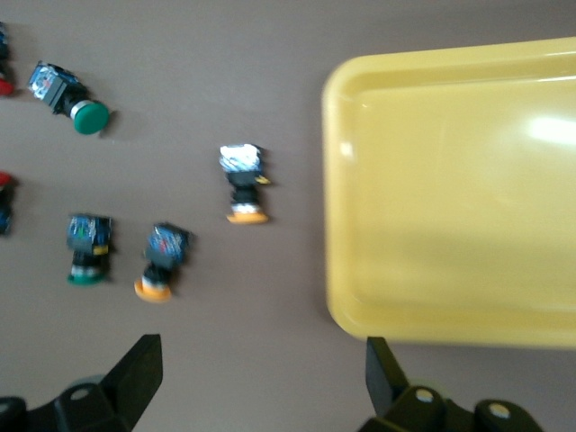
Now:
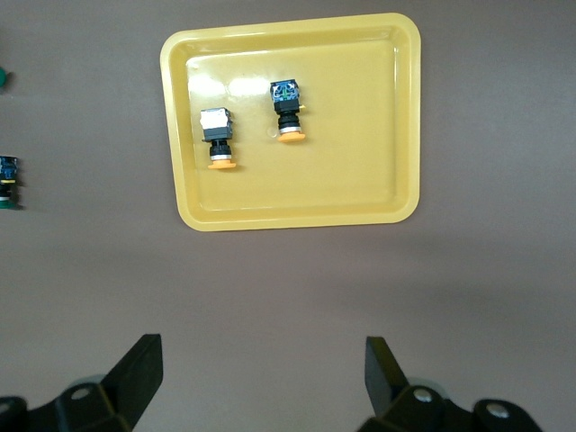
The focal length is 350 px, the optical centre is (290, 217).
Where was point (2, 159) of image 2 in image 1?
[96, 222]
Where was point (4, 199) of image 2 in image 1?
[93, 272]
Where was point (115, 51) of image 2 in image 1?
[253, 83]
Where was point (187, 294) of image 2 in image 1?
[321, 411]
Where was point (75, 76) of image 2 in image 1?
[195, 114]
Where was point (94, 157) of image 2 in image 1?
[211, 222]
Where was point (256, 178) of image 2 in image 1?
[439, 263]
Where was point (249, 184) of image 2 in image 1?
[429, 271]
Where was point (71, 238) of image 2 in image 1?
[171, 324]
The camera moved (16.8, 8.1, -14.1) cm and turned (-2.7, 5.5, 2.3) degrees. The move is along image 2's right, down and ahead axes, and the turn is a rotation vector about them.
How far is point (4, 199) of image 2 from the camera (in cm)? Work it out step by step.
Same point in image 1: (93, 272)
Lens distortion: small
With the camera's turn undone = (93, 272) rotated by (2.7, -5.5, -2.3) degrees = (50, 267)
Parallax in y = 267 - 199 = 68 px
Pixels from centre = 267 - 217 = 50 px
Depth = (focal length * move down - pixels from centre * move ahead) / parallax = (350 * 8.1 - 50 * (-14.1)) / 68 = (2835 - (-705)) / 68 = 3540 / 68 = 52.1 cm
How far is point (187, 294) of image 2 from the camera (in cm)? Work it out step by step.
Same point in image 1: (321, 411)
Lens distortion: small
With the camera's turn undone = (321, 411) rotated by (2.7, -5.5, -2.3) degrees = (294, 388)
Parallax in x = 294 - 187 = 107 px
Pixels from centre = 294 - 290 = 4 px
Depth = (focal length * move right - pixels from centre * move ahead) / parallax = (350 * 16.8 - 4 * (-14.1)) / 107 = (5880 - (-56.4)) / 107 = 5936.4 / 107 = 55.5 cm
